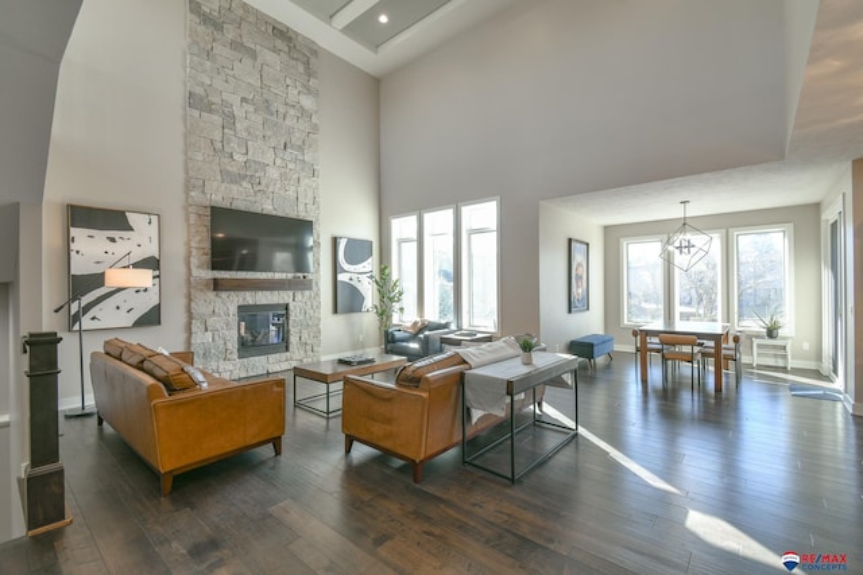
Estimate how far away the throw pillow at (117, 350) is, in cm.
374.0
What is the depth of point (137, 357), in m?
3.32
